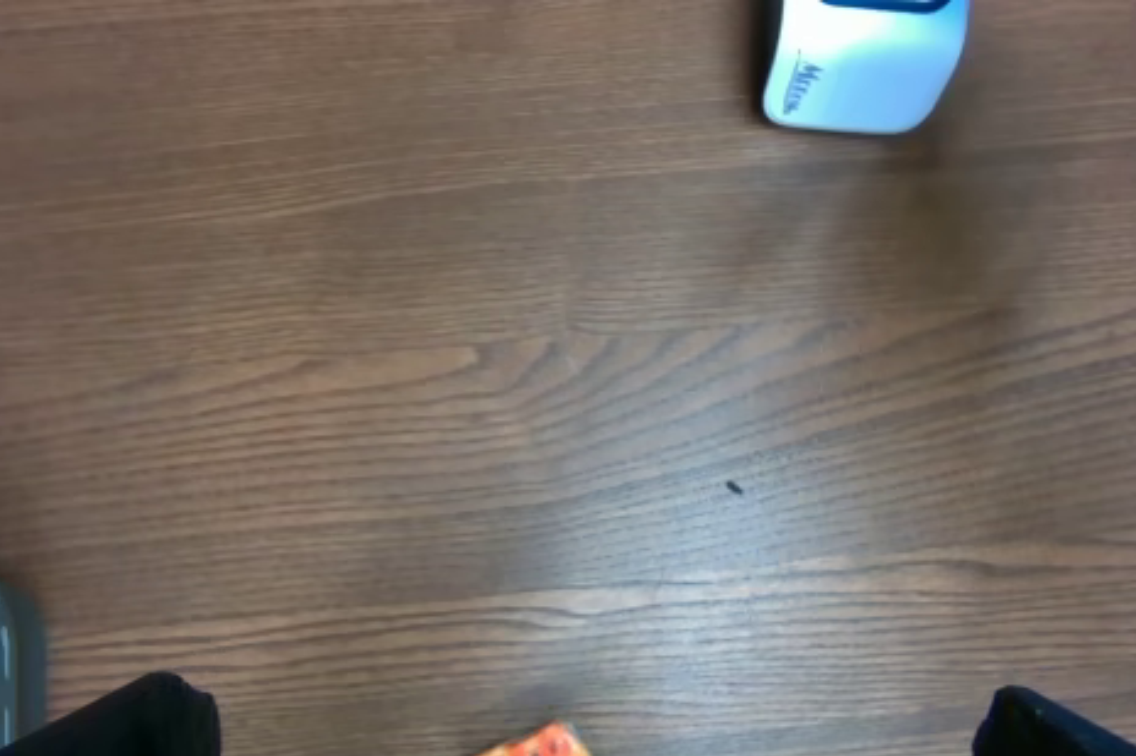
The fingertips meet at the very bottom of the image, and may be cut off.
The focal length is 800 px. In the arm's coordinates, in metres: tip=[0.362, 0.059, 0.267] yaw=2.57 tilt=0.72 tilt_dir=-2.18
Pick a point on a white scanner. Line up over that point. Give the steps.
White scanner: at (858, 62)
Spot straight below the gripper: (565, 674)
Error right in the image: about 0.137 m
Error up in the image: about 0.288 m
Image right, in the arm's axes = (cos(yaw), sin(yaw)) = (cos(2.57), sin(2.57)) = (-0.841, 0.541)
Image up, in the arm's axes = (-sin(yaw), cos(yaw)) = (-0.541, -0.841)
Move = error right * image right + error up * image up = 0.137 * (-0.841, 0.541) + 0.288 * (-0.541, -0.841) = (-0.271, -0.168) m
Goal = tip + move = (0.362, 0.059) + (-0.271, -0.168) = (0.091, -0.109) m
Distance to move = sqrt((-0.271)^2 + (-0.168)^2) = 0.319 m
Lined up before moving (within 0.02 m)? 0.319 >= 0.02, so no
